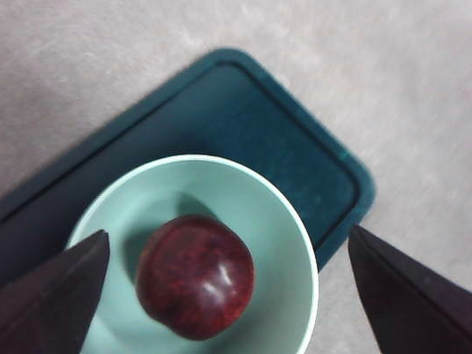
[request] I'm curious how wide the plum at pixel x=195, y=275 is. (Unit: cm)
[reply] About 6.0cm.
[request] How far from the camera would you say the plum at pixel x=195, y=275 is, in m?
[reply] About 0.195m.
